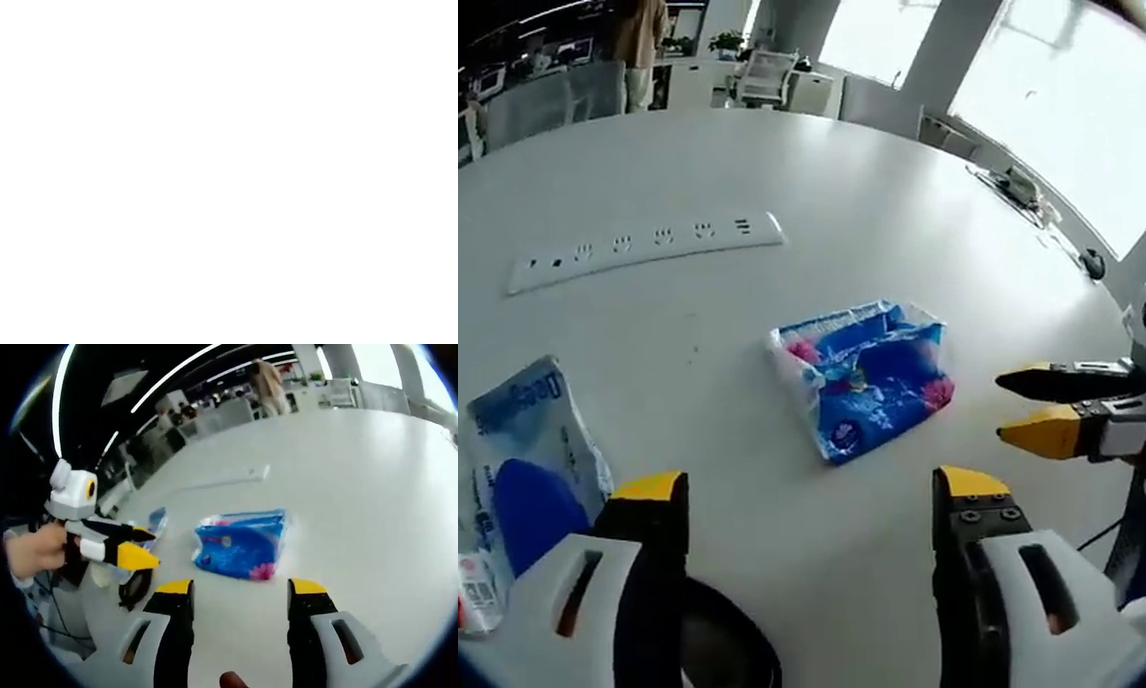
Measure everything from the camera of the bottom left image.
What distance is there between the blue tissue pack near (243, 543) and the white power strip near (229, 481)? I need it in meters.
0.203 m.
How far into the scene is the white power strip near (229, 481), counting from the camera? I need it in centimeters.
36.5 cm.
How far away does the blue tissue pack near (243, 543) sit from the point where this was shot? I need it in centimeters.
20.4 cm.
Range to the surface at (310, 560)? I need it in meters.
0.161 m.
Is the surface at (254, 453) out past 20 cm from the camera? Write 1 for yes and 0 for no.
1
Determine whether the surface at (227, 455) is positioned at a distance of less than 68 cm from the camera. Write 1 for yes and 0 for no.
1
